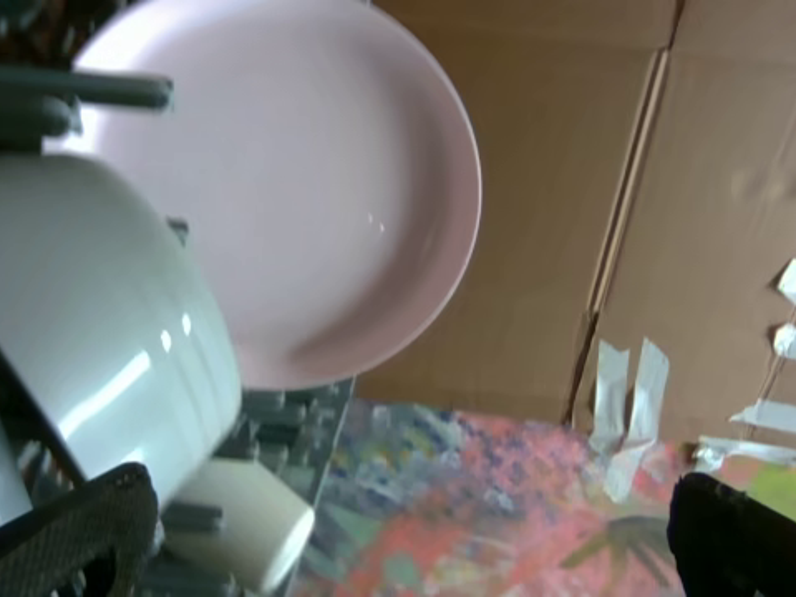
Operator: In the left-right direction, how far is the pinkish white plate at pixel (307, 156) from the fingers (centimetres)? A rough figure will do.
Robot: left by 5 cm
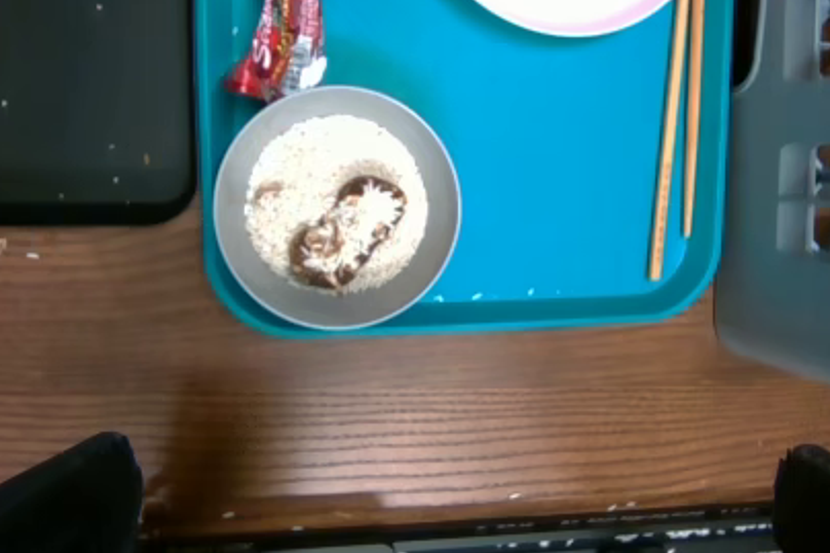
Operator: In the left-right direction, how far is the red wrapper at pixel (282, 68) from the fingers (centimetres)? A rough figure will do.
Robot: left by 9 cm
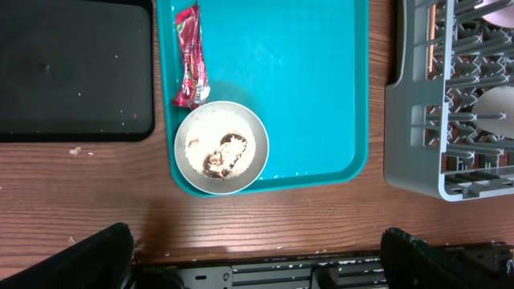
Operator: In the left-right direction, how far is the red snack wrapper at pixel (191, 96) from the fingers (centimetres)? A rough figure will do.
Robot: left by 8 cm
